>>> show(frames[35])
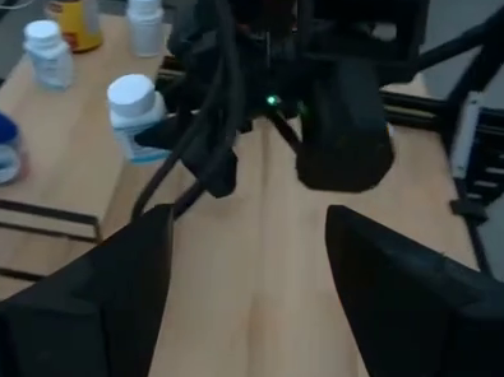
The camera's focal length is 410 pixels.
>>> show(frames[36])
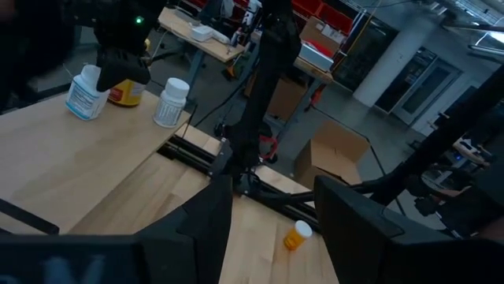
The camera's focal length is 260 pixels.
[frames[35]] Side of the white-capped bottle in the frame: left.
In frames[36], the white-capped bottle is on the left.
